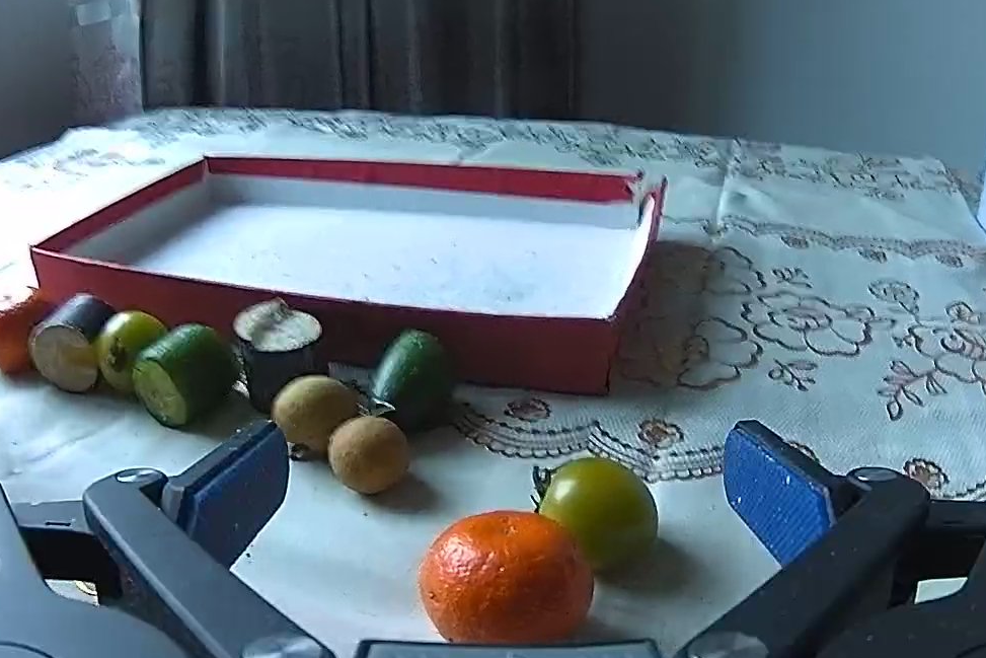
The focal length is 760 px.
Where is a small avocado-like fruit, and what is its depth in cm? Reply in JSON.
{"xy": [411, 379], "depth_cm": 28.0}
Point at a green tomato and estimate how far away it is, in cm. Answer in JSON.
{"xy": [601, 511], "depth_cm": 20.7}
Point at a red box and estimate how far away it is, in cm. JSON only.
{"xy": [514, 350], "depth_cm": 30.3}
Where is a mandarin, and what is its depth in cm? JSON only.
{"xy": [505, 575], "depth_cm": 17.3}
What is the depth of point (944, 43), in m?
1.009
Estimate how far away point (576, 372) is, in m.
0.302
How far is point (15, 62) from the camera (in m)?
0.911
